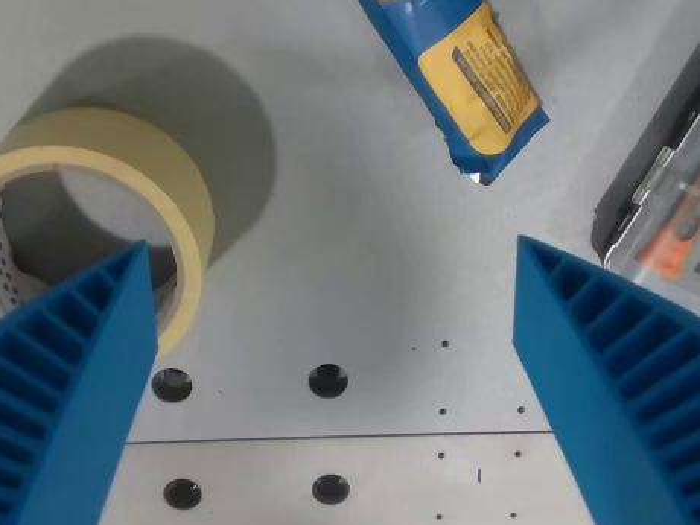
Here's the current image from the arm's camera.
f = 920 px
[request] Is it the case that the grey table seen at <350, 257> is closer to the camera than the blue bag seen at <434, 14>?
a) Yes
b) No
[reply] b
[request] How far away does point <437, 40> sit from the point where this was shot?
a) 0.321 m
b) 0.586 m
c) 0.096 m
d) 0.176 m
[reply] a
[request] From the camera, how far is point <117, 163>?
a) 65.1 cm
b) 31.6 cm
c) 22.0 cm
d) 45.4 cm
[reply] b
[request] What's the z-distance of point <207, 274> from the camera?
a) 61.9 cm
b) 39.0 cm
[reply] b
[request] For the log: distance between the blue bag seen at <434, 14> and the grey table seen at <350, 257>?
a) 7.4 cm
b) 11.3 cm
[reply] b
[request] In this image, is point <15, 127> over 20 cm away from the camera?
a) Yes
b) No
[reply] a
